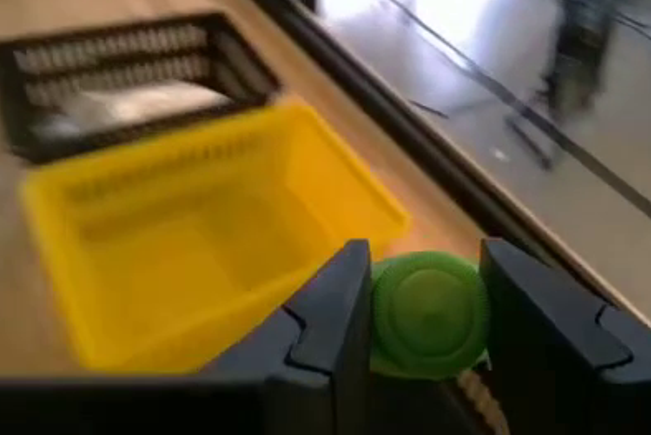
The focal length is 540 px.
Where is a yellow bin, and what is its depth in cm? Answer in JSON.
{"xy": [192, 220], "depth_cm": 31.1}
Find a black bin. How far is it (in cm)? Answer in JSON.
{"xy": [189, 48], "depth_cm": 39.6}
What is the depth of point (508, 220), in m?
0.339
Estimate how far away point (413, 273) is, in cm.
9.0
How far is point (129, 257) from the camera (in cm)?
28.5
